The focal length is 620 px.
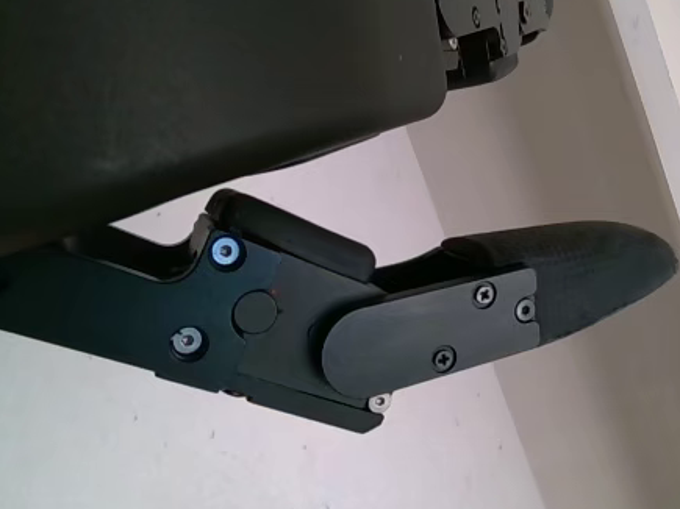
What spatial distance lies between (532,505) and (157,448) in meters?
0.380

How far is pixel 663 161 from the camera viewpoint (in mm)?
465

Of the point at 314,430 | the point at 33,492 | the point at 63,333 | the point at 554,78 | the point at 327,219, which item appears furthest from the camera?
the point at 554,78

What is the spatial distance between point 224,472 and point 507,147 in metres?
0.385

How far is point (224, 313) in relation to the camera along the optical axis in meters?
0.081

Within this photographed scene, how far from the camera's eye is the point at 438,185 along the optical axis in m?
0.550

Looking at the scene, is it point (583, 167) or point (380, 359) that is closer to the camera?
point (380, 359)

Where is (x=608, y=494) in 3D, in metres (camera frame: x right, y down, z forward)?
(0.259, 0.232, 0.571)

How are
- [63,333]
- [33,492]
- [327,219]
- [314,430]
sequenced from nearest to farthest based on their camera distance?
[63,333]
[33,492]
[314,430]
[327,219]

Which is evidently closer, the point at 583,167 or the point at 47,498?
the point at 47,498

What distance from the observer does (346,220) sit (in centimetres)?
40.3

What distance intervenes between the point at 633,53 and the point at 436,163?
184 millimetres

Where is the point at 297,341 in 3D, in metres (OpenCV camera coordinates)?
(-0.006, 0.012, 0.085)

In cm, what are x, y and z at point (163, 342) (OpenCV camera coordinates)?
(-2.2, 1.1, 8.0)

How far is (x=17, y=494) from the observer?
18.5 cm

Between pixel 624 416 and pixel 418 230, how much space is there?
0.265m

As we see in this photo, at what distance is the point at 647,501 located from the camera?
560mm

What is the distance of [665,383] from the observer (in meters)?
0.522

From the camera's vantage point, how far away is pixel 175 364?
0.081 meters

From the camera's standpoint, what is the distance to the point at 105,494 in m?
0.207

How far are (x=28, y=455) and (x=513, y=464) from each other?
1.316ft

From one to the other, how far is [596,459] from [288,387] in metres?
0.571

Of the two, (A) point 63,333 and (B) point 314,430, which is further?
(B) point 314,430
